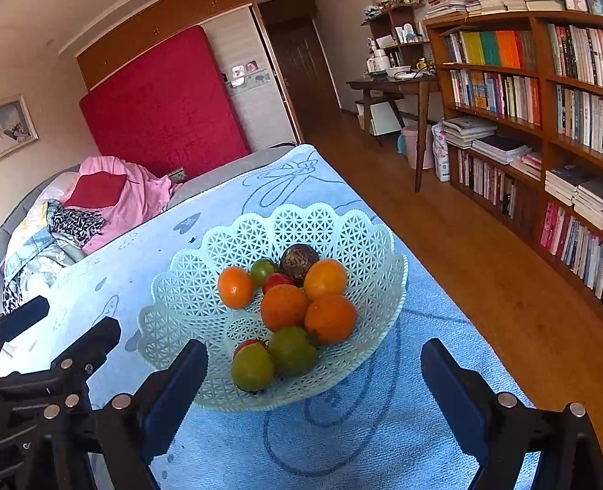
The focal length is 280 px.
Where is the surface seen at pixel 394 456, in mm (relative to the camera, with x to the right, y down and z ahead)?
(52, 119, 120)

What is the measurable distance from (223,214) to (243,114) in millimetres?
3051

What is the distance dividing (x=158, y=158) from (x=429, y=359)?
343.8cm

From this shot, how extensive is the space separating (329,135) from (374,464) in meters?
3.869

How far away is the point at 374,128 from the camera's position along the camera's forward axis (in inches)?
102.39

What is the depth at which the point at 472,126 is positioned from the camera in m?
1.272

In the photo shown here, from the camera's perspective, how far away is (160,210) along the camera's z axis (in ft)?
6.151

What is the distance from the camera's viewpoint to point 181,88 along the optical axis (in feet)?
8.348

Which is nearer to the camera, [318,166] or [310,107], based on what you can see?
[318,166]

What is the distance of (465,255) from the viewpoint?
1.168 meters

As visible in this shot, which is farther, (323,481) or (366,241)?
(366,241)

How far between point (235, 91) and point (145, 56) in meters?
1.227

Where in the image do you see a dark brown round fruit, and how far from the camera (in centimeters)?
(298, 258), 25.5 centimeters

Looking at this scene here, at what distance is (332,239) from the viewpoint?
272mm

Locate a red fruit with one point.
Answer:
[276, 281]

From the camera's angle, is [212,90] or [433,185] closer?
[433,185]

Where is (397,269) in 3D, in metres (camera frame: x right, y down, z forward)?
(0.067, 0.017, 0.190)

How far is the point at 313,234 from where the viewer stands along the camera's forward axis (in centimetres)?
28.5

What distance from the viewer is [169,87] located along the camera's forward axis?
2.521 meters

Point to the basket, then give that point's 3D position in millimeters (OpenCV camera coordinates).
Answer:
(205,281), at (-96, 35, 269)

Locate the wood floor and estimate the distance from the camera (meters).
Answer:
(498,286), 0.963 meters
